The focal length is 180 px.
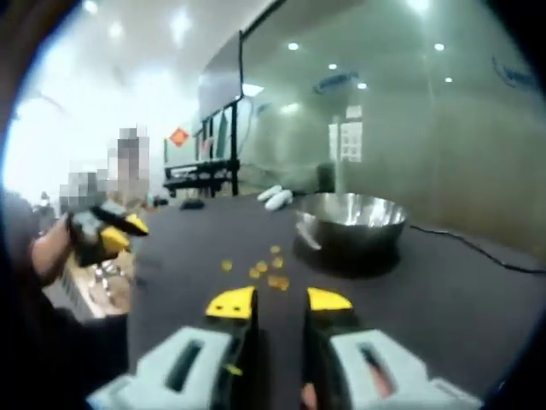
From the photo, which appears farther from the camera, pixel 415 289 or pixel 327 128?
pixel 327 128

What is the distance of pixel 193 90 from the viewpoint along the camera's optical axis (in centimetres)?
276.4

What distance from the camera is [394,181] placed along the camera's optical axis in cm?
51.3

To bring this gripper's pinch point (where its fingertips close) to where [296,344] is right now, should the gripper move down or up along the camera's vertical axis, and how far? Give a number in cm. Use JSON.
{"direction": "down", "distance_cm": 7.5}

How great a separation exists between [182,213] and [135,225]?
350 millimetres

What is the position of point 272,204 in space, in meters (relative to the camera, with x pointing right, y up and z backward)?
(-0.027, 0.007, -0.561)

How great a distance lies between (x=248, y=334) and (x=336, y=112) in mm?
774

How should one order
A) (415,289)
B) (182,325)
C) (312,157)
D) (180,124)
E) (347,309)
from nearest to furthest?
1. (347,309)
2. (182,325)
3. (415,289)
4. (312,157)
5. (180,124)

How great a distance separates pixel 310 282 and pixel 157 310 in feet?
0.68

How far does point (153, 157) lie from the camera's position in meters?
2.88

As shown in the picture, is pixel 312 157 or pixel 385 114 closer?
pixel 385 114

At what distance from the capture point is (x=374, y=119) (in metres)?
0.52

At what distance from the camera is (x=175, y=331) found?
12.9 cm

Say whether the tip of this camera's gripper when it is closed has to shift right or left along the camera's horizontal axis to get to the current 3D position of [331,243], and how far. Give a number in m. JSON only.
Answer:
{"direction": "right", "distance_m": 0.053}

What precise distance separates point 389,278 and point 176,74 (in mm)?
4208

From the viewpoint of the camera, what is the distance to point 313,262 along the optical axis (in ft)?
0.92

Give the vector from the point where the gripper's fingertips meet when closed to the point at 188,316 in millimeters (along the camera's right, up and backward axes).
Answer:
(-117, -69, -27)

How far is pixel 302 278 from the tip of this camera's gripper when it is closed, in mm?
121

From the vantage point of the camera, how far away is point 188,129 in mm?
3099

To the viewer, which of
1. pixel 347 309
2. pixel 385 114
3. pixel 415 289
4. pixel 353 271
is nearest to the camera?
pixel 347 309

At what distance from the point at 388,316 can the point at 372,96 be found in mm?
657

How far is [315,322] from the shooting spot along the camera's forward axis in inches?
2.77

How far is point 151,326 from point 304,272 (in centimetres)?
22.1

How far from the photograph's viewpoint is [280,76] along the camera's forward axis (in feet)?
2.81

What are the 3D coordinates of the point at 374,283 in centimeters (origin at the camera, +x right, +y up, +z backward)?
(13.2, -10.8, -21.3)

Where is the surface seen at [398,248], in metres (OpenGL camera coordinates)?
(0.236, -0.085, -0.297)

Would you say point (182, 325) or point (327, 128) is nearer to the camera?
point (182, 325)
